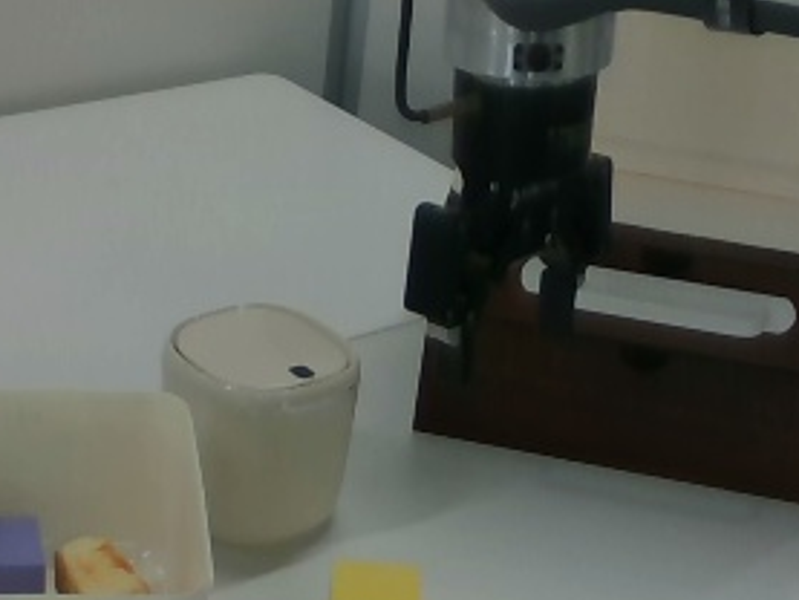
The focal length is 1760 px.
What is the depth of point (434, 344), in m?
0.955
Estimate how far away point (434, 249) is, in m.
0.919
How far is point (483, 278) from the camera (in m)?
0.932
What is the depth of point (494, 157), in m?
0.906
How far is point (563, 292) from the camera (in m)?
1.008
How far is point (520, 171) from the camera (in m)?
0.906
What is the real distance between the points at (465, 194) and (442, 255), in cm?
4.2
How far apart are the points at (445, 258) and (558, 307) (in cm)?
13.1
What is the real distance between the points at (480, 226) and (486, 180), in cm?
2.4
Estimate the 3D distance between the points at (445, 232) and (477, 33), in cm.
10.0
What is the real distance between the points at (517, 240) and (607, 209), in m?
0.087
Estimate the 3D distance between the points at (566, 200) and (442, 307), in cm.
10.6
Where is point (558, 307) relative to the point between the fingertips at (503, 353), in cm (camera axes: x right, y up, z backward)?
3.3, 2.8, -1.7
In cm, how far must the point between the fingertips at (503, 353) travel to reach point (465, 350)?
5.3
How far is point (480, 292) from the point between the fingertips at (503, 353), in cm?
6.7
